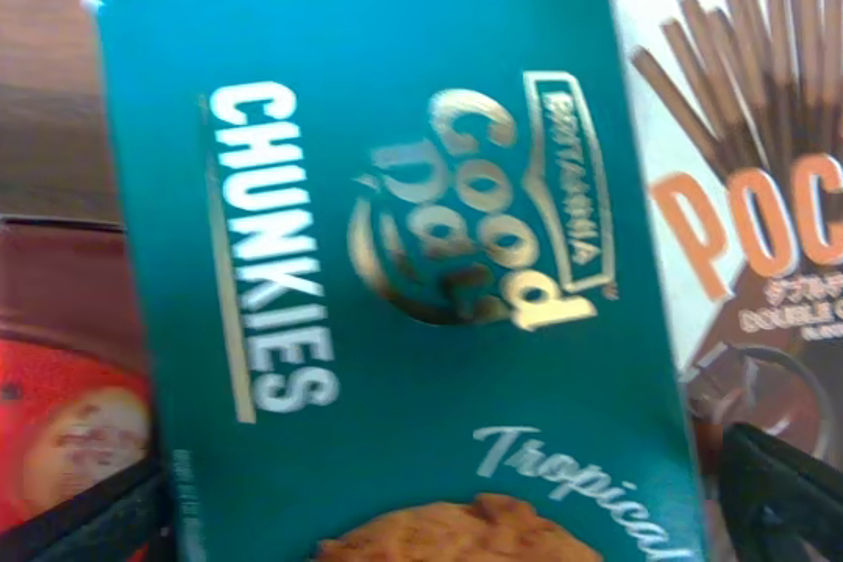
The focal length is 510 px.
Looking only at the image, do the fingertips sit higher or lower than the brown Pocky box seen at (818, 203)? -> lower
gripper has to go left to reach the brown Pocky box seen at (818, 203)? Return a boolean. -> false
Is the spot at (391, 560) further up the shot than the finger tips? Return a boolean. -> false
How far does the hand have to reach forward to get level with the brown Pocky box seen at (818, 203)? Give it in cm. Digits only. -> 2.6
